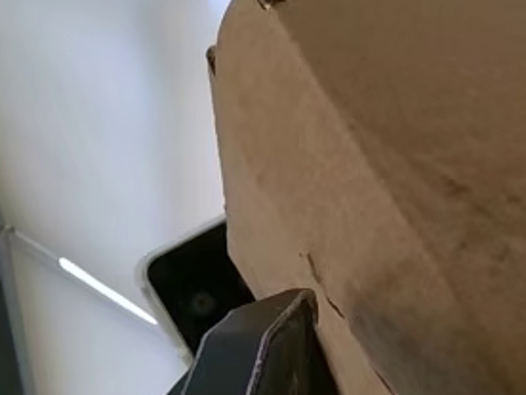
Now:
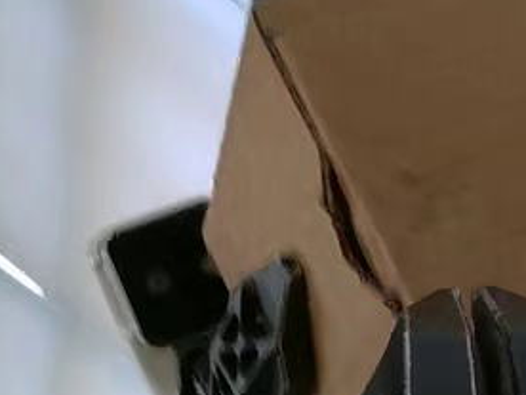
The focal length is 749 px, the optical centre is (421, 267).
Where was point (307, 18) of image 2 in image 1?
moved
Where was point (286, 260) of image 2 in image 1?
moved
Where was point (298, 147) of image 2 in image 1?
moved
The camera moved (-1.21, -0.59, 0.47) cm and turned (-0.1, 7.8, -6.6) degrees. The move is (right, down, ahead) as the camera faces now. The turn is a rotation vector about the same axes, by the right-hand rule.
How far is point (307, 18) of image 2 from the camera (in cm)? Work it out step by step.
Match in image 1: it moved, so can't triangulate
Depth by eye ≈ 13.0 cm
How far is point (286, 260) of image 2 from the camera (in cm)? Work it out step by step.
Match in image 1: it moved, so can't triangulate
Depth by eye ≈ 14.7 cm
